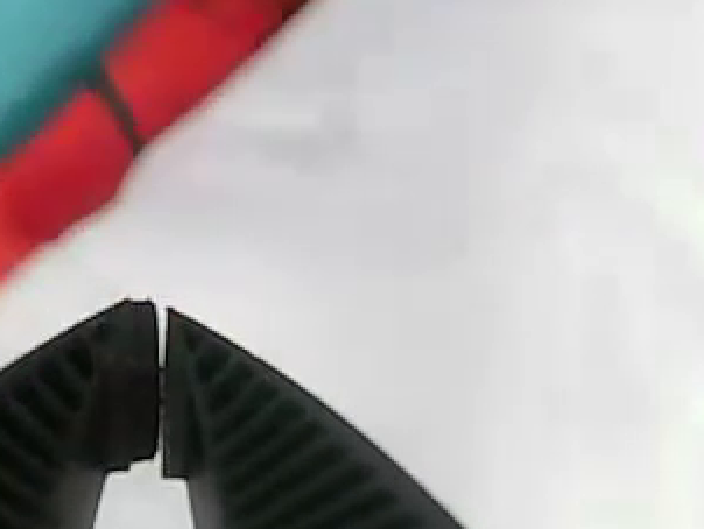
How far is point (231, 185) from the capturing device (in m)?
0.164

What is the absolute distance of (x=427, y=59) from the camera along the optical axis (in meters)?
0.159

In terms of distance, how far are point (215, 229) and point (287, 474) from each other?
0.068m

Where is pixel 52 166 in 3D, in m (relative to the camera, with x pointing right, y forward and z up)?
(-0.047, 0.161, 0.015)

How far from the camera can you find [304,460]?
10.6cm

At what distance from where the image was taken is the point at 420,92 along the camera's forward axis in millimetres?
161

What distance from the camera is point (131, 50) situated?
0.519 feet

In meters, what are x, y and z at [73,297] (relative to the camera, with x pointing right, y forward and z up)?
(-0.044, 0.163, -0.005)

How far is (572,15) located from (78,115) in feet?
0.252

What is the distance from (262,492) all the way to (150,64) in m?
0.080

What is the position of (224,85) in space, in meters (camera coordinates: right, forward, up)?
(-0.019, 0.160, 0.028)

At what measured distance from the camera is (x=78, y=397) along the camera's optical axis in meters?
0.112

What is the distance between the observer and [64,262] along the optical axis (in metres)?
0.162

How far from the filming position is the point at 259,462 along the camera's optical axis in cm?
10.6

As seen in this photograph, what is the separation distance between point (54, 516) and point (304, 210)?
77 millimetres

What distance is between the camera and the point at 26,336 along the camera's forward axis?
16.4 centimetres
